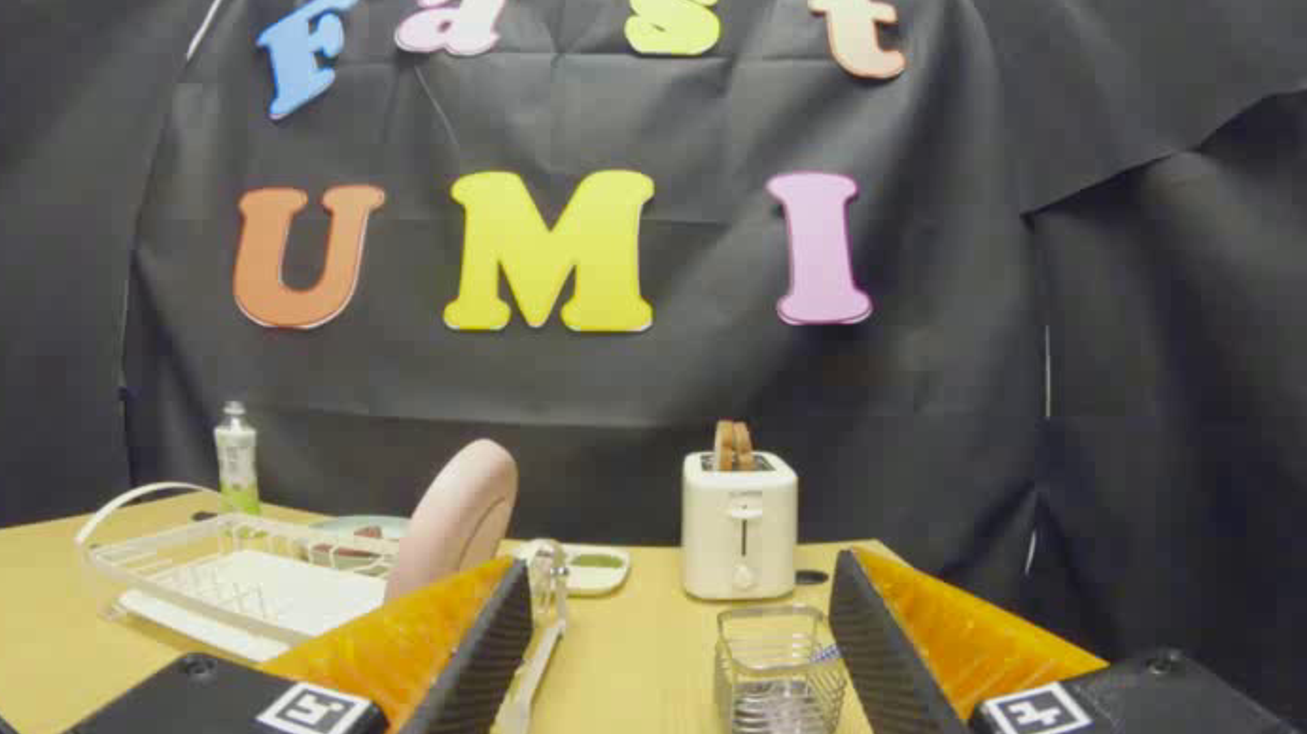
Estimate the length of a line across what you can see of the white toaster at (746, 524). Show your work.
True size ≈ 11.7 cm
Opposite edges: (681, 524), (795, 524)
Size in the image = 795 − 681 = 114 px
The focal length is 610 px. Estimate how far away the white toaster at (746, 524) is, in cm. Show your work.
Depth = focal length × true size / size in the image = 610 × 11.7 / 114 = 62.6 cm
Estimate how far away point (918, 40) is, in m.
1.064
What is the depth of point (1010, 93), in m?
1.000
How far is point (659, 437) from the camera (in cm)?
92.5
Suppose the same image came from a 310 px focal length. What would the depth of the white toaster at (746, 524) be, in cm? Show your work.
Depth = focal length × true size / size in the image = 310 × 11.7 / 114 = 31.8 cm
